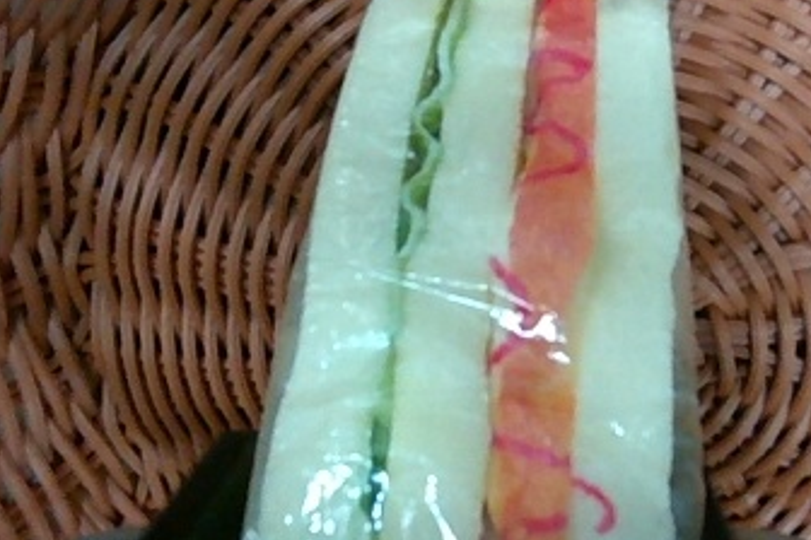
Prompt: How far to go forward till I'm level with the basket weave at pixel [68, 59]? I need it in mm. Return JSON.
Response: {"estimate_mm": 31}

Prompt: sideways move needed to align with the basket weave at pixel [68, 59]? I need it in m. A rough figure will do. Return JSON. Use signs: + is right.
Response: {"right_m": -0.08}

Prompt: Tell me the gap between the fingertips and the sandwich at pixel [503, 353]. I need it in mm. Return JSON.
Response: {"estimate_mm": 56}

